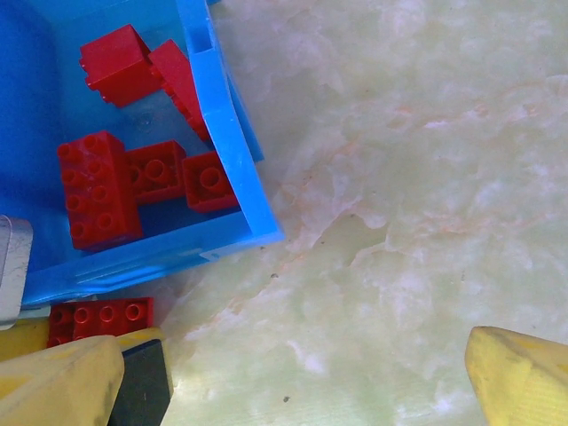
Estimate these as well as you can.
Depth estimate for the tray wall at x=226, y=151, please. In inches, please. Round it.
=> 5
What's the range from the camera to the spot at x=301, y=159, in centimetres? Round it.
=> 23
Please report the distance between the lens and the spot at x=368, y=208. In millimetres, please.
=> 220
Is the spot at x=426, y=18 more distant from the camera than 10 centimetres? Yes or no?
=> Yes
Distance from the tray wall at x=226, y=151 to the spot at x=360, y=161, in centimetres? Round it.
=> 12
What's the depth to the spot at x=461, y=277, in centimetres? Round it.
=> 21
